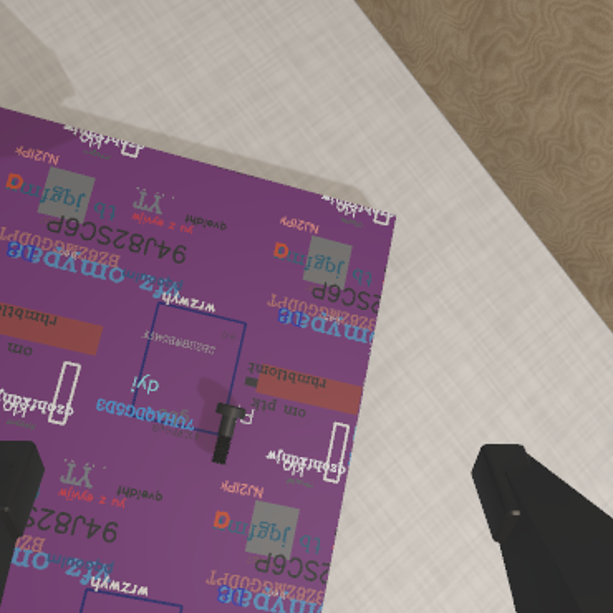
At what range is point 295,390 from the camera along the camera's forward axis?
0.23 metres

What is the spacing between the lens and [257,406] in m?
0.23

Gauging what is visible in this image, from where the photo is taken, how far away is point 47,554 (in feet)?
0.66

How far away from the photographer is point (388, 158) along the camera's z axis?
0.27m

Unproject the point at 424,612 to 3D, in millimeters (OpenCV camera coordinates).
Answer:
(49, 128, 250)

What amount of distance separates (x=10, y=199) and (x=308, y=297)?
0.12 metres

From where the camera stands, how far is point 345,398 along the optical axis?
236mm

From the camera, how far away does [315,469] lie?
23.0 centimetres

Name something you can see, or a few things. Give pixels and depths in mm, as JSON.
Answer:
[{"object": "book", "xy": [118, 403], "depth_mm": 213}, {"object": "bolt", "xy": [226, 429], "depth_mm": 214}]

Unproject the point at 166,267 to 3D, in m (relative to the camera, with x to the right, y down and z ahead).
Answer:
(-0.055, -0.015, 0.224)

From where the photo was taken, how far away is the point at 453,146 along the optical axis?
280 mm

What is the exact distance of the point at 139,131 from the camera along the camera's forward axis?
0.24m

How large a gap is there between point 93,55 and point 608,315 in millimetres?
708
